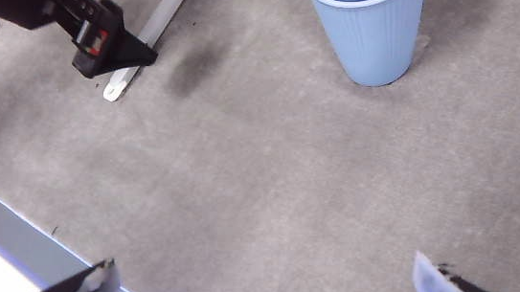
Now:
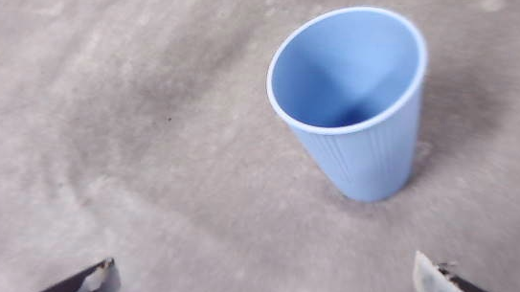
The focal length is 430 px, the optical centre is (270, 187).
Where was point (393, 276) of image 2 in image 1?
[395, 142]
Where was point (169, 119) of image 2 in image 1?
[194, 24]
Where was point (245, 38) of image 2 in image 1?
out of view
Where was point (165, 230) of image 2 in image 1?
[198, 118]
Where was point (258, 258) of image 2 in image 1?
[281, 135]
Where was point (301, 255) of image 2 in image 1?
[318, 131]
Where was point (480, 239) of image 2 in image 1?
[466, 110]
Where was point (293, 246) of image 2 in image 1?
[311, 125]
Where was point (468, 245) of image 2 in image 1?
[457, 115]
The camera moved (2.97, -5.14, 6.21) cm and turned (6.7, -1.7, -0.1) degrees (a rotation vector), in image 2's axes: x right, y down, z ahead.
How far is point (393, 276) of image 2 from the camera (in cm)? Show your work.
In image 1: (395, 142)
Lens distortion: small
With the camera's turn undone = (395, 142) rotated by (-6.7, 1.7, 0.1) degrees = (408, 193)
Disparity in y = 193 - 276 = -83 px
Pixels from centre = 193 - 187 = 6 px
Depth = (focal length * move down - pixels from centre * move ahead) / disparity = (430 * (-5.14) - 6 * 6.21) / (-83) = (-2210.2 - 37.26) / (-83) = -2247.46 / (-83) = 27.1 cm
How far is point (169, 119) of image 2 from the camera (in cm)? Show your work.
In image 1: (194, 24)
Lens distortion: small
With the camera's turn undone = (194, 24) rotated by (-6.7, 1.7, 0.1) degrees = (210, 80)
Disparity in x = 210 - 169 = 41 px
Pixels from centre = 210 - 270 = -60 px
Depth = (focal length * move right - pixels from centre * move ahead) / disparity = (430 * 2.97 - (-60) * 6.21) / 41 = (1277.1 - (-372.6)) / 41 = 1649.7 / 41 = 40.2 cm
